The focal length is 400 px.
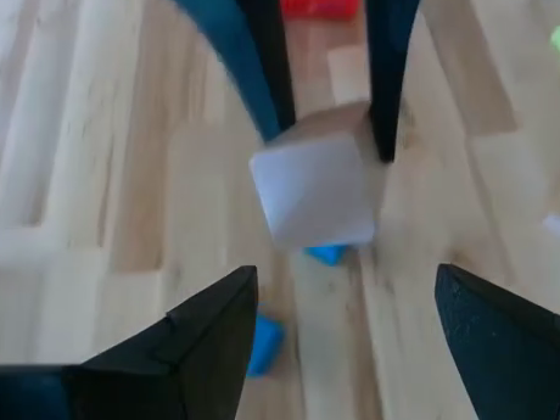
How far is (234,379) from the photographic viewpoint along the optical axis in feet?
0.28

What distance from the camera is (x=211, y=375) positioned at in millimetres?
72

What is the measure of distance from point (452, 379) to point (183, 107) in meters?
0.28

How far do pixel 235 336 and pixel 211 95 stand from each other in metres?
0.28

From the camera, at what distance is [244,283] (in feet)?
0.31

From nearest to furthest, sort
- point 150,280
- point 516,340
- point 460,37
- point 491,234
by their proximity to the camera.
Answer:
point 516,340 < point 491,234 < point 150,280 < point 460,37

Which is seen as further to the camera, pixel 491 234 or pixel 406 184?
pixel 406 184

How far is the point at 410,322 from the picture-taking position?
0.23m

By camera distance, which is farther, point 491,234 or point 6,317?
point 6,317

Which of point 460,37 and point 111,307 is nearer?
point 111,307

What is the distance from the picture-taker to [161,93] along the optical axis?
1.113 ft

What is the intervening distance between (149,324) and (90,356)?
0.131ft

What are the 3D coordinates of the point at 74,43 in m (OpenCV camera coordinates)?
(-0.186, -0.152, 0.379)

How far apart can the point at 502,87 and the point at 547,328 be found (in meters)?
0.29

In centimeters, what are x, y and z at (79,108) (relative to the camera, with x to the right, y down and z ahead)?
(-16.5, -8.4, 34.4)

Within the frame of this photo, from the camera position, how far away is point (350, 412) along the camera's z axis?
0.22 metres

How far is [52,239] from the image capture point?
0.974ft

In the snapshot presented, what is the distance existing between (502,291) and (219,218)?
222 mm

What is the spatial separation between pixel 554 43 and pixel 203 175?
302 millimetres

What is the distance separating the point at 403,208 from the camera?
266 mm

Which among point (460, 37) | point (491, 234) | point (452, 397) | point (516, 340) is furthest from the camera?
point (460, 37)

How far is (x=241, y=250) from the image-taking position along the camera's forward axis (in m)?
0.27

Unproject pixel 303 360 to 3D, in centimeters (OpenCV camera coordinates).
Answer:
(1.5, 9.1, 23.6)
